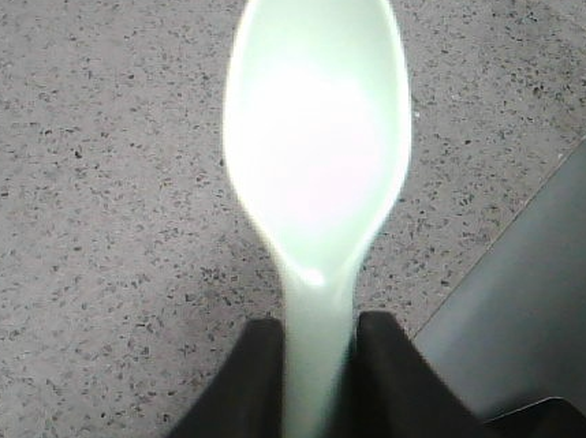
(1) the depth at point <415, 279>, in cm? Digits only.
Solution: 29
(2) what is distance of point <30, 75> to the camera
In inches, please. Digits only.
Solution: 13
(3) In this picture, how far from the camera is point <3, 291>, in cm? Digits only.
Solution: 28
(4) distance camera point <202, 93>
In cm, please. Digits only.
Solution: 32
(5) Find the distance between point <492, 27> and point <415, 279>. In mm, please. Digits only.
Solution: 150
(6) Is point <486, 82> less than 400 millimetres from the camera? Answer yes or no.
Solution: yes
